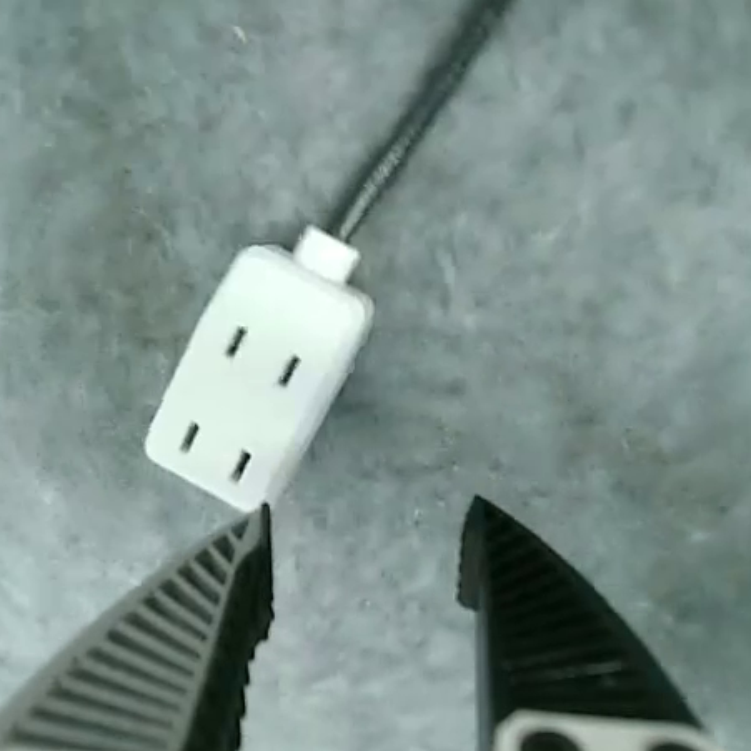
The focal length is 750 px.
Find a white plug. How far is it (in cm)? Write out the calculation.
Location: (267, 358)
Opposite edges: (197, 486), (334, 238)
Apparent size = sqrt((334 - 197)^2 + (486 - 238)^2) = 283 px
True size ≈ 6.1 cm
Depth = focal length * true size / apparent size = 750 * 6.1 / 283 = 16.2 cm
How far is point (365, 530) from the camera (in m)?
0.18
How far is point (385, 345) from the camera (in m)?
0.17
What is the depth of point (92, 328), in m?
0.18
